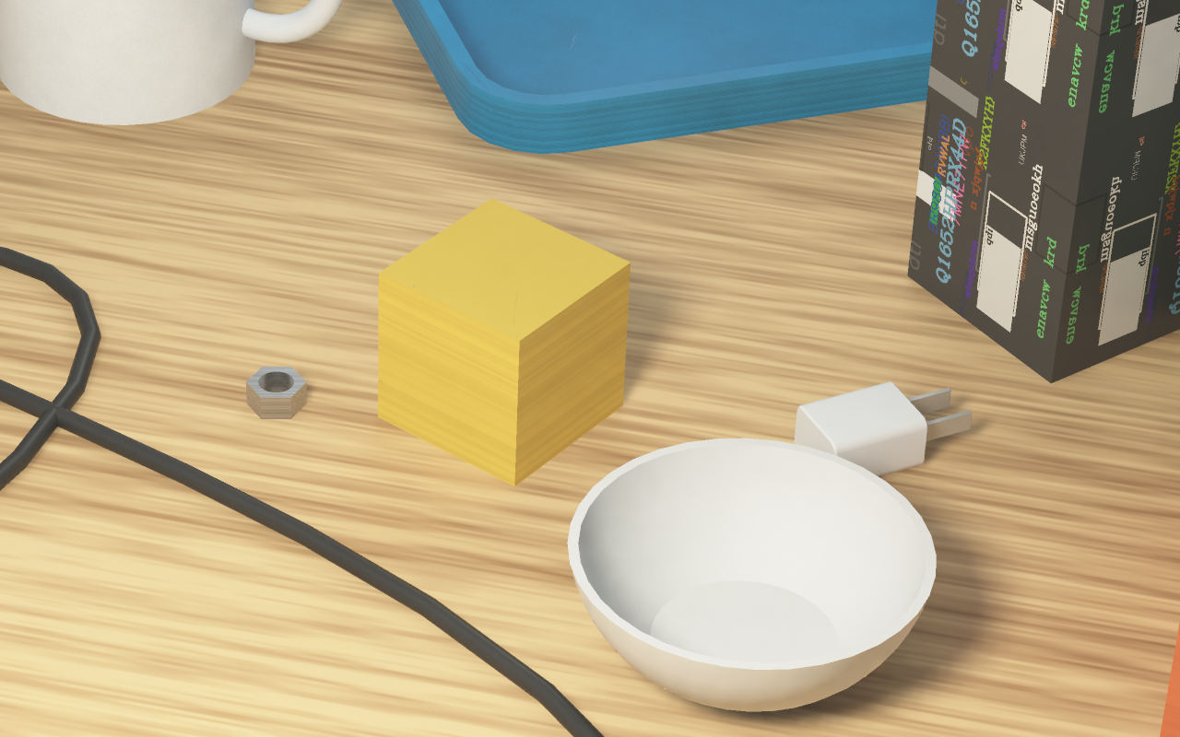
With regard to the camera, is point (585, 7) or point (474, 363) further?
point (585, 7)

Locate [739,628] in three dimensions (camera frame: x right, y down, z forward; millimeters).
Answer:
(43, 74, 1037)

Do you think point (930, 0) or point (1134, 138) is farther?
point (930, 0)

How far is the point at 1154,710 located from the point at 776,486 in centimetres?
12.6

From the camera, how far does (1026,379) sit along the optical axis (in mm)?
1148

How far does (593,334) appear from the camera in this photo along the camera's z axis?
1.096 meters

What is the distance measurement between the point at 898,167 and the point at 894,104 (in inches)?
1.60

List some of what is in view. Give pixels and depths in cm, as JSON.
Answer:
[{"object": "bowl", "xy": [750, 570], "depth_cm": 105.5}, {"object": "block", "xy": [502, 340], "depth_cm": 106.6}]

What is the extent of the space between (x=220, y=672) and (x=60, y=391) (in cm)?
13.7

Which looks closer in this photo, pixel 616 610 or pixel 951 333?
pixel 616 610

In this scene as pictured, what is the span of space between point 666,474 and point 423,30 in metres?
0.293

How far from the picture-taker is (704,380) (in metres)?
1.141

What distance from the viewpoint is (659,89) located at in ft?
4.081

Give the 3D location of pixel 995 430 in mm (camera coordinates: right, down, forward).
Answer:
(126, 19, 1125)

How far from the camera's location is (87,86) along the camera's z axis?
124.1cm

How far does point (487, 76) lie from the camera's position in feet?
4.196

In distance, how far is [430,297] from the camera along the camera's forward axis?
107.8cm

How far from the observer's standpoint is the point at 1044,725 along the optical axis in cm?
101.4
